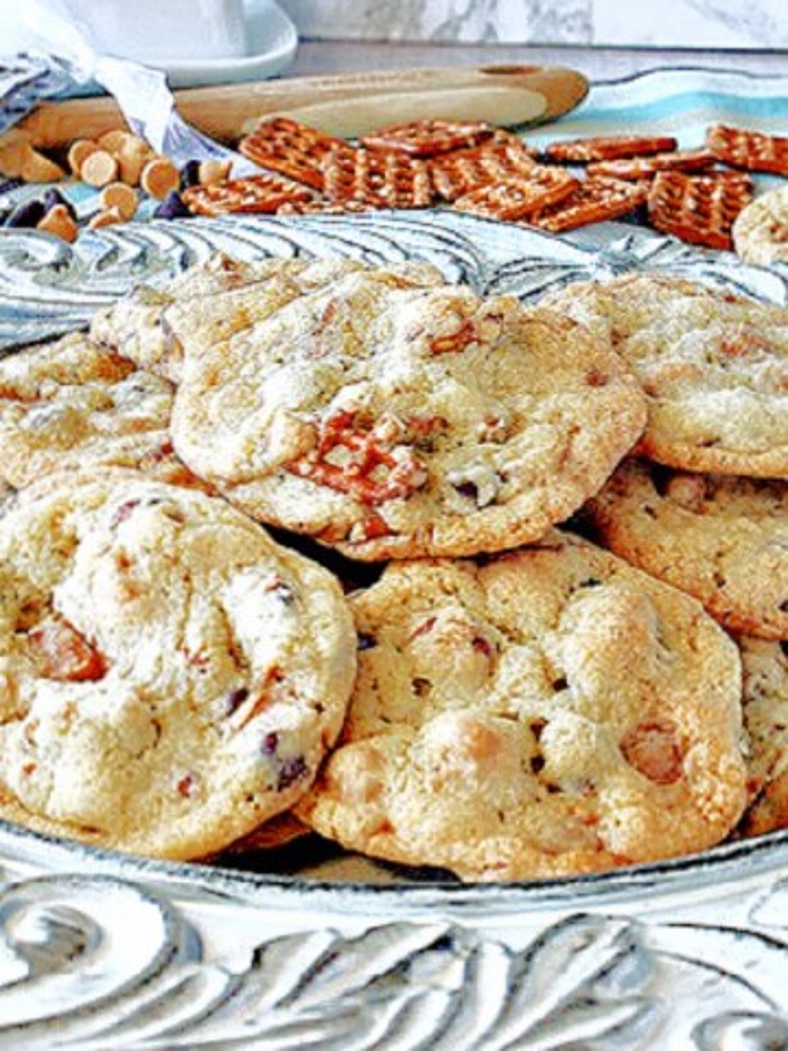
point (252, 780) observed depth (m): 0.403
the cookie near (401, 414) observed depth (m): 0.438
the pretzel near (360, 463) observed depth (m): 0.432
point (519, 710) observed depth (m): 0.413
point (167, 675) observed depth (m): 0.412
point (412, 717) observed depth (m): 0.413
